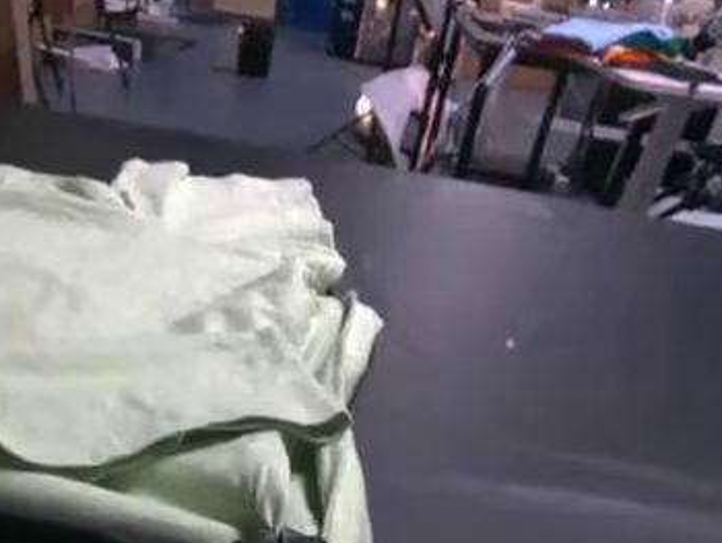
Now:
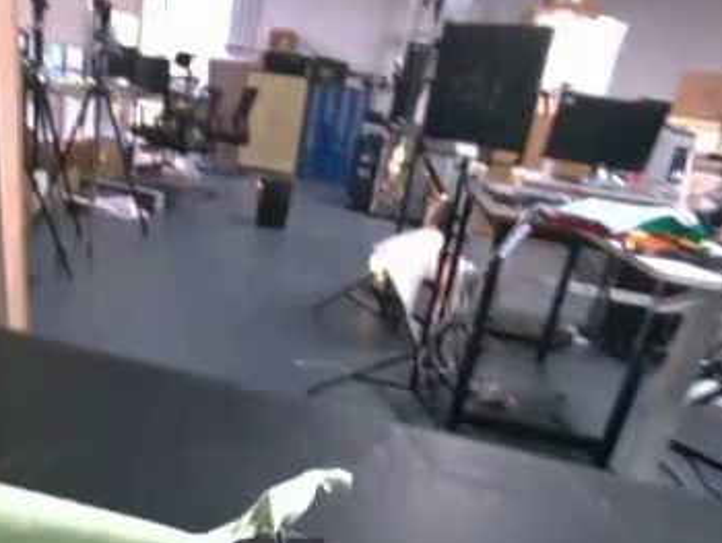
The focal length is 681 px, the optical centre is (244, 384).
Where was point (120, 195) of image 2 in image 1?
[97, 44]
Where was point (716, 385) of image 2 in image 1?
[680, 199]
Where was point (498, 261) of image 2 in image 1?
[483, 89]
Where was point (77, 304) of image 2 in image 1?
hidden
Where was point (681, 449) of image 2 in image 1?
hidden
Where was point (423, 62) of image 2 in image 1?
out of view
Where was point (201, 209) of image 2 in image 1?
[180, 59]
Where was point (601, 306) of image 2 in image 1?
[584, 145]
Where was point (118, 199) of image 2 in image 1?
[96, 49]
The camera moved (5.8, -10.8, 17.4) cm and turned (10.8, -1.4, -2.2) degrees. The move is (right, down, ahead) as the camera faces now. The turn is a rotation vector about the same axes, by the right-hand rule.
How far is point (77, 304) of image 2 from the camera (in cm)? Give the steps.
In image 1: hidden, so can't triangulate
Depth ≈ 308.6 cm
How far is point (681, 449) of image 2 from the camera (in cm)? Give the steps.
In image 1: hidden, so can't triangulate
Depth ≈ 240.0 cm
